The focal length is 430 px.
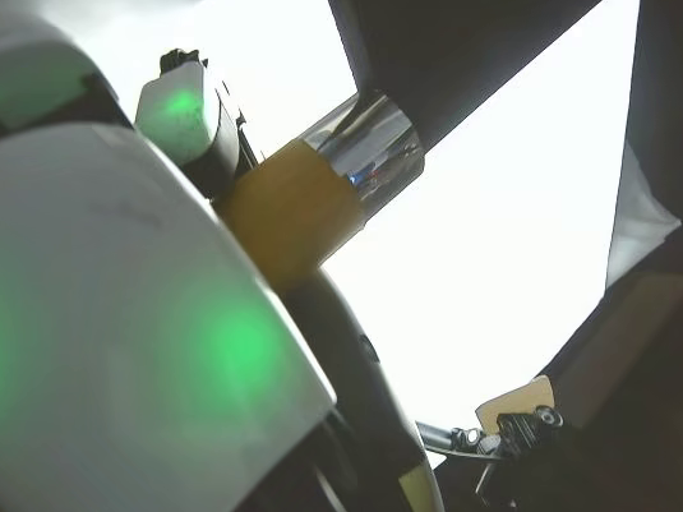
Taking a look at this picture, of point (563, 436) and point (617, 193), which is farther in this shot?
point (617, 193)

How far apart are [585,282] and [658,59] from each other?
300 mm

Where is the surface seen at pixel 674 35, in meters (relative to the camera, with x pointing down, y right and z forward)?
(-0.238, 0.360, 0.472)

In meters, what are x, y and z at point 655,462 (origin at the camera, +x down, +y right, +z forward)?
(0.881, 1.345, 1.720)

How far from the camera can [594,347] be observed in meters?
2.041

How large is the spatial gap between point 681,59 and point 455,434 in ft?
1.598

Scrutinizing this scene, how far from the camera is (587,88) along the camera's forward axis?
1.465 feet

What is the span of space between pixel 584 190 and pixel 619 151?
0.081 meters

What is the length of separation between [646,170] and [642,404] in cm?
173.3

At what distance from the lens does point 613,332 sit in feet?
6.716

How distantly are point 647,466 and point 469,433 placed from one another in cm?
194.6

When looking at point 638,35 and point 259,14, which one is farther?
point 638,35

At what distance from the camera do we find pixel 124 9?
206mm

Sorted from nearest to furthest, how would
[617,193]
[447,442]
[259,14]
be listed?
[259,14] < [447,442] < [617,193]

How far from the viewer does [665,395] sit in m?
1.826

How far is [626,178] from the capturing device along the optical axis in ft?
1.954

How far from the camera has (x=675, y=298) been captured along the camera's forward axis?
6.648 ft

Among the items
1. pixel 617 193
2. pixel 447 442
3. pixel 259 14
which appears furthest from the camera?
pixel 617 193

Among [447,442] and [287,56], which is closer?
[287,56]

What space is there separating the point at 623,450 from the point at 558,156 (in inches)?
75.98

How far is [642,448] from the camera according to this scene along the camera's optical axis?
1759mm

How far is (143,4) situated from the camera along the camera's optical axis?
21.0cm

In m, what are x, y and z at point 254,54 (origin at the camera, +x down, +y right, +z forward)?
(-0.114, -0.049, 0.246)
